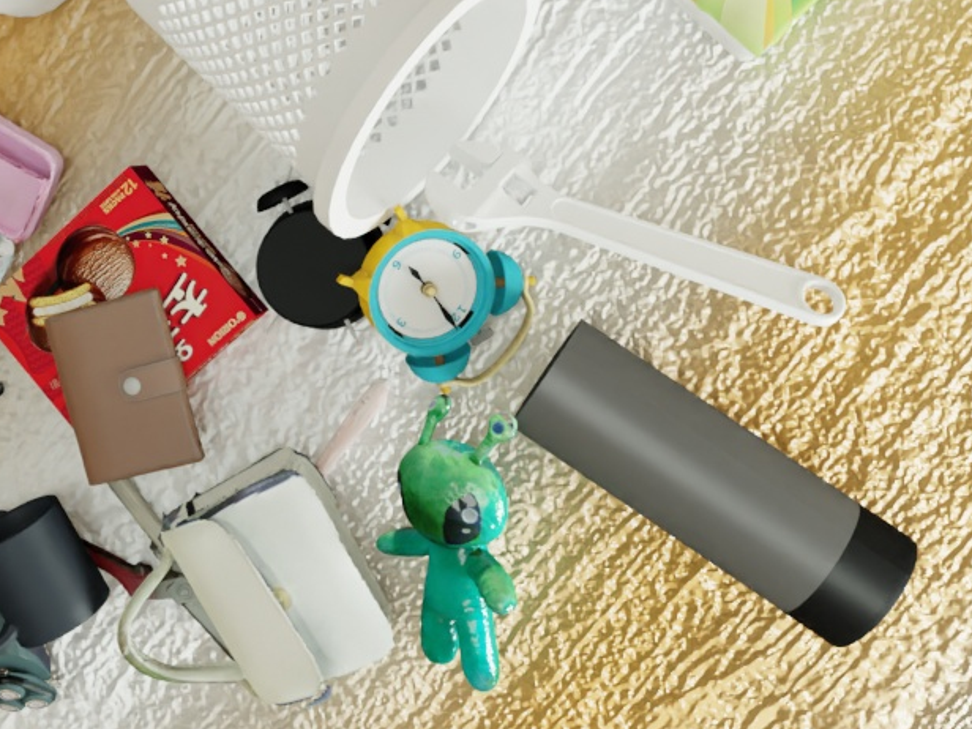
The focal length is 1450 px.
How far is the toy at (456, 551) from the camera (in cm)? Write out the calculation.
Edge pixels: (445, 394), (445, 664)
Real size ≈ 17.5 cm
Size in pixels = 664 - 394 = 270 px
Depth = focal length × real size / size in pixels = 1450 × 17.5 / 270 = 94.0 cm
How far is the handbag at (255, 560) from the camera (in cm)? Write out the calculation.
Edge pixels: (128, 662), (352, 535)
Real size ≈ 17.0 cm
Size in pixels = √((352 - 128)² + (662 - 535)²) = 257 px
Depth = focal length × real size / size in pixels = 1450 × 17.0 / 257 = 95.9 cm
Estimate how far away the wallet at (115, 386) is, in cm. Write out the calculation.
Edge pixels: (102, 301), (152, 472)
Real size ≈ 12.1 cm
Size in pixels = √((152 - 102)² + (472 - 301)²) = 178 px
Depth = focal length × real size / size in pixels = 1450 × 12.1 / 178 = 98.6 cm
